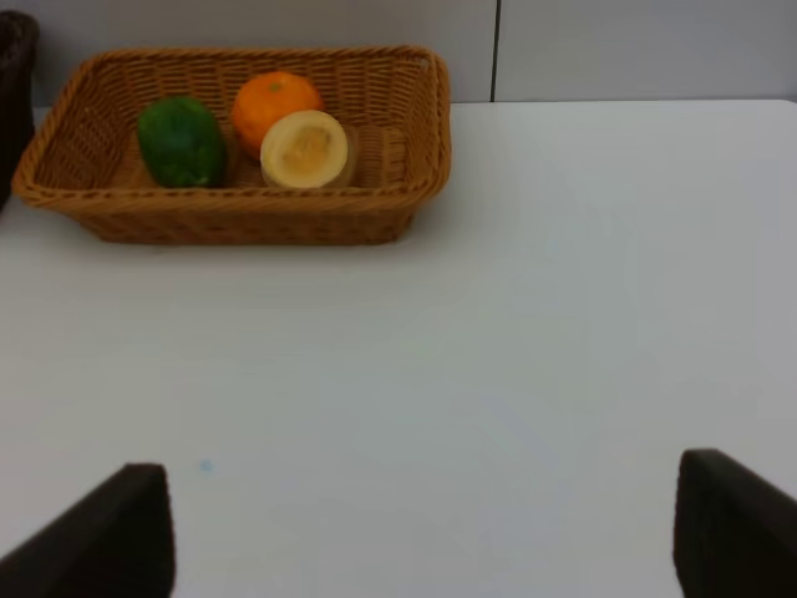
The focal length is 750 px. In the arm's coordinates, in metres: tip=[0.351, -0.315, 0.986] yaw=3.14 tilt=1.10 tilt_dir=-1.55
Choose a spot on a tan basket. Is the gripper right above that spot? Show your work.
Tan basket: at (248, 221)
Where the gripper would land: below the picture
Offset right in the picture ≈ -0.116 m
Offset up in the picture ≈ 0.315 m
Picture right, in the arm's axes = (cos(yaw), sin(yaw)) = (cos(3.14), sin(3.14)) = (-1.000, 0.002)
Picture up, in the arm's axes = (-sin(yaw), cos(yaw)) = (-0.002, -1.000)
Move = offset right · picture right + offset up · picture up = -0.116 · (-1.000, 0.002) + 0.315 · (-0.002, -1.000) = (0.115, -0.315) m
New position = tip + move = (0.351, -0.315) + (0.115, -0.315) = (0.466, -0.630) m
Distance to move = √(0.115² + (-0.315)²) = 0.335 m
Lined up (within 0.02 m)? 0.335 ≥ 0.02, so no
